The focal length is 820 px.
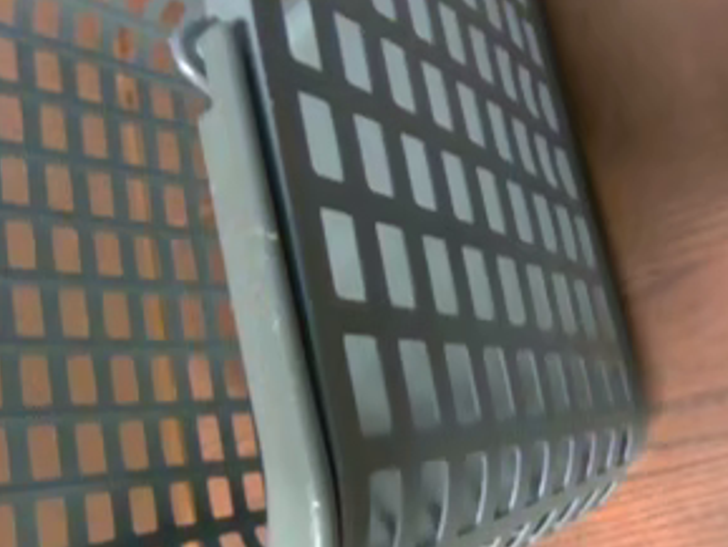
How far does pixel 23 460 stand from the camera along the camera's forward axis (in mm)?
415

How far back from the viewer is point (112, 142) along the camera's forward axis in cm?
51.5

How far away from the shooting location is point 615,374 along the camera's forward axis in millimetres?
365

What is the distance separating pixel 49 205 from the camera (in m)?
0.475

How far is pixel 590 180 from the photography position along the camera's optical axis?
435mm

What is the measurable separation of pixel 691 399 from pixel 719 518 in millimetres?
59

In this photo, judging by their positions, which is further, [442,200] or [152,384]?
[152,384]

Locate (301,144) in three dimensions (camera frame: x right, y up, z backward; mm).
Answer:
(-14, 31, -206)

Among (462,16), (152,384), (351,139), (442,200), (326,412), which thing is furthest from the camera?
(152,384)

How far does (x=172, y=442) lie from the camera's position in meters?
0.466

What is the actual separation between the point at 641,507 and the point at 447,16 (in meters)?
0.254

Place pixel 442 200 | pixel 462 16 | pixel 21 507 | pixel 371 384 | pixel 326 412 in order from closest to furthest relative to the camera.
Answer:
1. pixel 326 412
2. pixel 371 384
3. pixel 442 200
4. pixel 462 16
5. pixel 21 507

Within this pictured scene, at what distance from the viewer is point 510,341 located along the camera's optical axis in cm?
27.8

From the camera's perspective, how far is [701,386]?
379 mm

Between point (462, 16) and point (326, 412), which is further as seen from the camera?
point (462, 16)

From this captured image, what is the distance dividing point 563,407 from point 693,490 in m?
0.128

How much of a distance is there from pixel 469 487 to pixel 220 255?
33.4 centimetres

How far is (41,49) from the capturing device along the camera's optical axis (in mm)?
508

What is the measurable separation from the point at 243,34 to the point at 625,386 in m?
0.249

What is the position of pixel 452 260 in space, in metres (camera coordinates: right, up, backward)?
(0.029, 0.004, -0.262)

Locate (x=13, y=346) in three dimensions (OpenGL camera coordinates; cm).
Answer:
(-16.7, -3.7, -43.3)

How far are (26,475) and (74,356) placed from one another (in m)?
0.066

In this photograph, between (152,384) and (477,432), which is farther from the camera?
(152,384)
